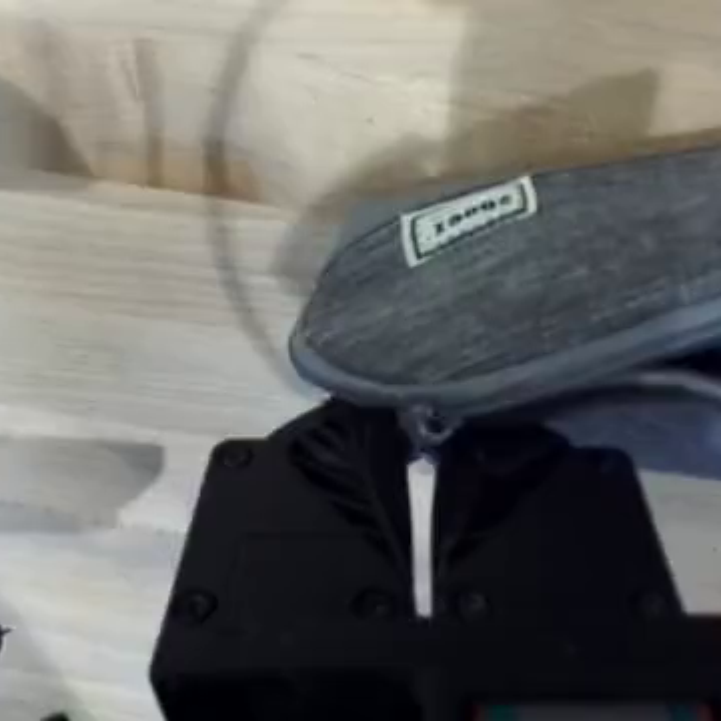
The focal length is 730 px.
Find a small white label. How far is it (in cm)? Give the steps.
Pixel: (463, 217)
Opposite edges: (402, 242), (535, 198)
Span in pixels = sqrt((535 - 402)^2 + (242 - 198)^2) = 140 px
Real span ≈ 3.7 cm
Distance from the camera = focal length * real span / span in pixels = 730 * 3.7 / 140 = 19.3 cm
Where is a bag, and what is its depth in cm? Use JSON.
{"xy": [513, 297], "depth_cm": 16.7}
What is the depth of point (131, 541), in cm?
29.8
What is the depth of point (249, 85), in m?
0.228
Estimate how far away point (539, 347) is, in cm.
17.9
